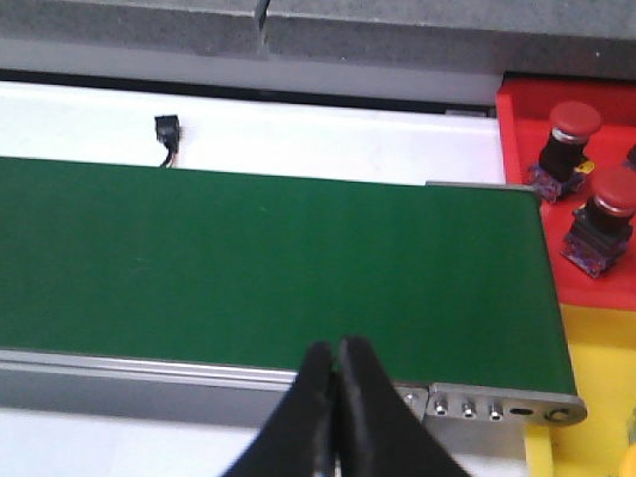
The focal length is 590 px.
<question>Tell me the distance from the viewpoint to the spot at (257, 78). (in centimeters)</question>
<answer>57.2 cm</answer>
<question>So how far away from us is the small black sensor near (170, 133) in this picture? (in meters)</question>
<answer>0.530 m</answer>
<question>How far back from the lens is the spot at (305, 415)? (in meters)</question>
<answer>0.085 m</answer>
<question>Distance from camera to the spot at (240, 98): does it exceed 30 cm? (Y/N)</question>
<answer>Y</answer>
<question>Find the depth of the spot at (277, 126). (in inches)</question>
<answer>21.8 in</answer>
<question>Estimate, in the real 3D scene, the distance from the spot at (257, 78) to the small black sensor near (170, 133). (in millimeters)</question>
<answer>105 mm</answer>
